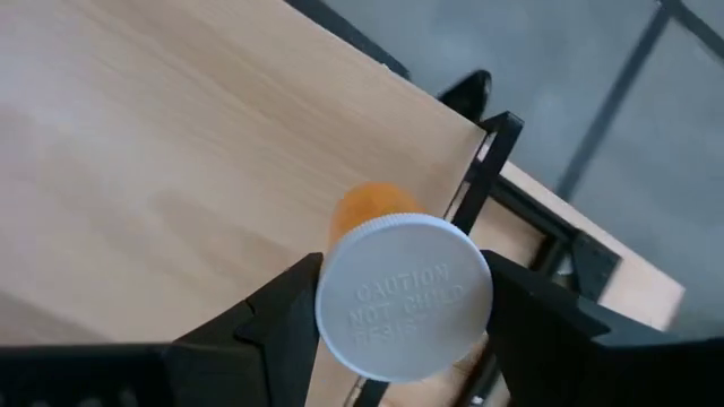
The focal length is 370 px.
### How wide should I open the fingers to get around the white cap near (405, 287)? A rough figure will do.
4 cm

